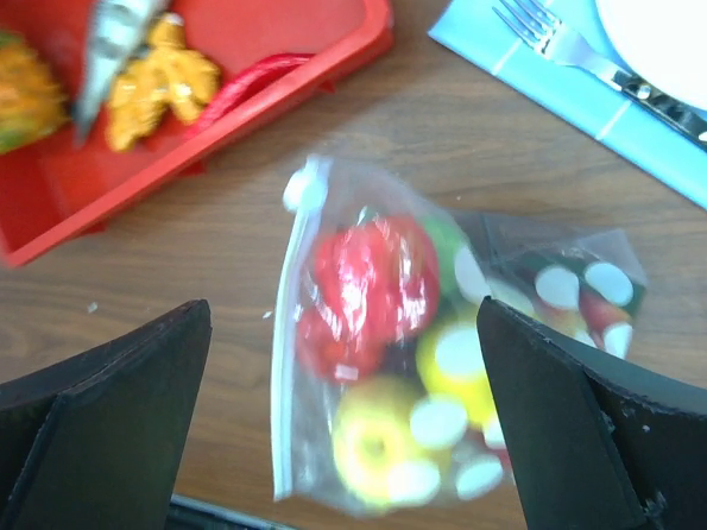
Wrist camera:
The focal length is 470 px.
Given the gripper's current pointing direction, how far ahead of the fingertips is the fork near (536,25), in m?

The fork near (536,25): 0.238 meters.

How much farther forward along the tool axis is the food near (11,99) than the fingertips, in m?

About 0.289 meters, forward only.

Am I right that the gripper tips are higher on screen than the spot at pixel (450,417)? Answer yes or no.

Yes.

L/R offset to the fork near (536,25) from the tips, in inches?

Close to 5.1 inches right.

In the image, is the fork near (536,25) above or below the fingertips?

In the image, the fork near (536,25) is above the fingertips.

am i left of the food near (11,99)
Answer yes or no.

no

